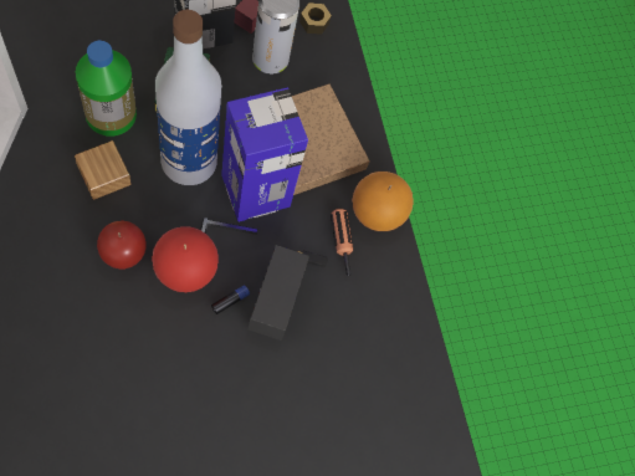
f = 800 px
**Find the real distance, not the image one, between the surface at <329, 393> and the surface at <261, 313>. Use a full sentence.**
A straight line from the surface at <329, 393> to the surface at <261, 313> would be 13.2 cm long.

**How far into the scene is the bottle at <188, 106>, counting from the camera? Tell me briefly.**
The camera depth at the bottle at <188, 106> is 89.5 cm.

**Estimate how far the bottle at <188, 106> lies from the surface at <392, 464> in the physical scene. Use a full sentence.**
The distance of the surface at <392, 464> from the bottle at <188, 106> is about 48.8 cm.

**Please estimate how far the surface at <88, 37> lies from the surface at <137, 119>. Use a full sentence.**
The distance of the surface at <88, 37> from the surface at <137, 119> is about 15.2 cm.

